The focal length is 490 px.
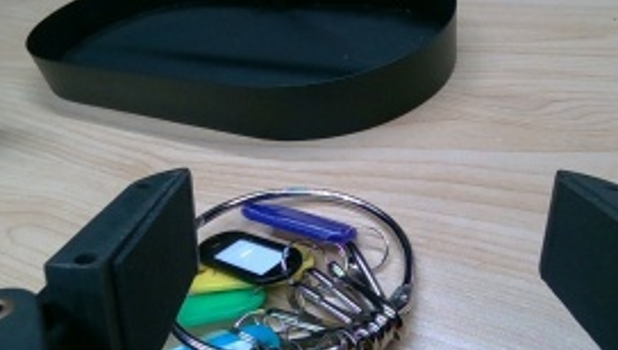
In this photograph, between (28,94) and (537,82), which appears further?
(28,94)

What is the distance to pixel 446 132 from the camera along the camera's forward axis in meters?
0.222

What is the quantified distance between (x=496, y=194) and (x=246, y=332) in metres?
0.107

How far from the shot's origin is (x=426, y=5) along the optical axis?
0.300 m

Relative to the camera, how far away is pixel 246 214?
0.190m

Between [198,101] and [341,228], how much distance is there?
0.112 meters

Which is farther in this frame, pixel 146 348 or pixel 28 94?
pixel 28 94

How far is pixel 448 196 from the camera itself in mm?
191

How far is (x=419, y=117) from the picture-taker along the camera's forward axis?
0.773ft

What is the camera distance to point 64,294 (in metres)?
0.069

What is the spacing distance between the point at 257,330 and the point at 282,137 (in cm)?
11.3

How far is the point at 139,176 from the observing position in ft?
0.787

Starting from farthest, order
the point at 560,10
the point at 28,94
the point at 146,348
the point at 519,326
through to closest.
the point at 28,94 > the point at 560,10 > the point at 519,326 > the point at 146,348

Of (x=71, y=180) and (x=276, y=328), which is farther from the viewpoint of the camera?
(x=71, y=180)

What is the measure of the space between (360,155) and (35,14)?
0.397 m

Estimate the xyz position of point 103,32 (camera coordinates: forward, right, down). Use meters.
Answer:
(0.397, -0.162, -0.112)

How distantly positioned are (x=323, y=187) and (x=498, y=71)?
119mm

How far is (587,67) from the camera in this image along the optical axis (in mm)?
243

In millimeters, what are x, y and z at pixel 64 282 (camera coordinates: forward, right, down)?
(69, -33, 15)

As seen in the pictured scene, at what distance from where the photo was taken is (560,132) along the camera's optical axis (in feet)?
0.682

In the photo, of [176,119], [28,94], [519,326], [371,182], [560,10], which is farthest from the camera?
[28,94]

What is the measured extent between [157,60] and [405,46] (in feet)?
0.548

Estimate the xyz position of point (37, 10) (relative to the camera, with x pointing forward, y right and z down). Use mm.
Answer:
(479, -258, -157)
